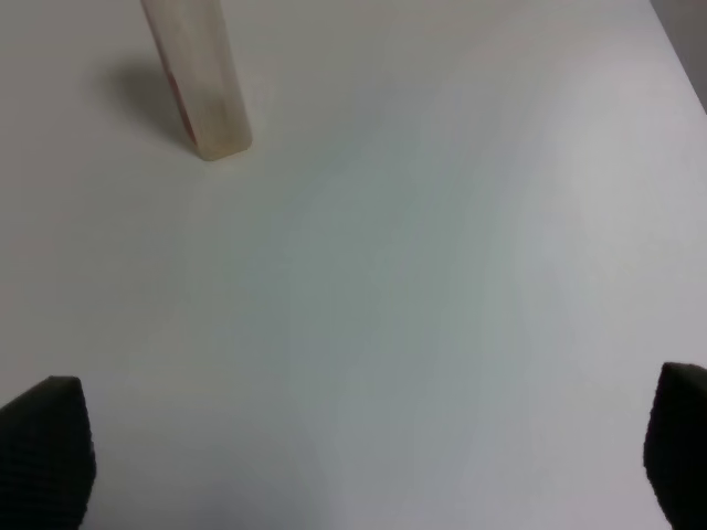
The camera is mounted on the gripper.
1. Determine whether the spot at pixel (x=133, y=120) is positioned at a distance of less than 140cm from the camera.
Yes.
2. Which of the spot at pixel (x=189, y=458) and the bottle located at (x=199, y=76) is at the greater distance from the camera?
The bottle located at (x=199, y=76).
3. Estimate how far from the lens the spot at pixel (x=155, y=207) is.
50.0cm.
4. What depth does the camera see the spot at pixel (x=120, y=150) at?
53.7cm.
